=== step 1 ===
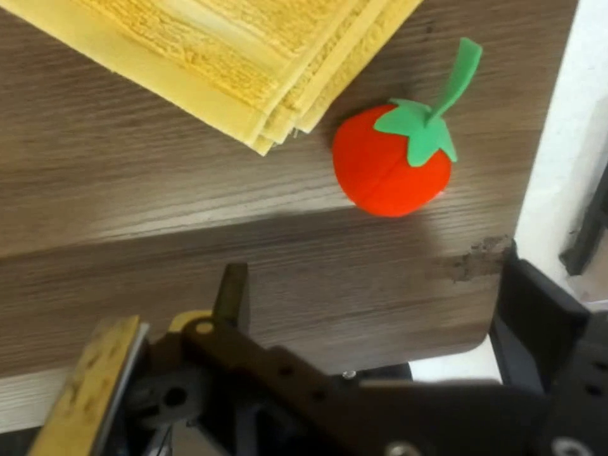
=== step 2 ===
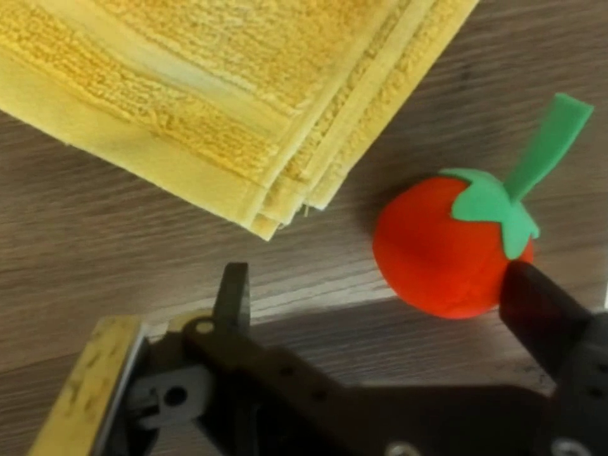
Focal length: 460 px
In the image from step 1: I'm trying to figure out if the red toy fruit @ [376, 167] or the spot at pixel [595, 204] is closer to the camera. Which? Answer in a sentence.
Of the red toy fruit @ [376, 167] and the spot at pixel [595, 204], the shallower in depth is the red toy fruit @ [376, 167].
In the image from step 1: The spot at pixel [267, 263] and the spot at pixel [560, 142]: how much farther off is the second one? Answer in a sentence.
The spot at pixel [560, 142] is more remote from the camera than the spot at pixel [267, 263] by 83.6 cm.
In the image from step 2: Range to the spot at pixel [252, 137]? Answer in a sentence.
The spot at pixel [252, 137] lies at roughly 15.4 cm from the camera.
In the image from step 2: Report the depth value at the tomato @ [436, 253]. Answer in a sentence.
The z-distance from the camera to the tomato @ [436, 253] is 15.3 cm.
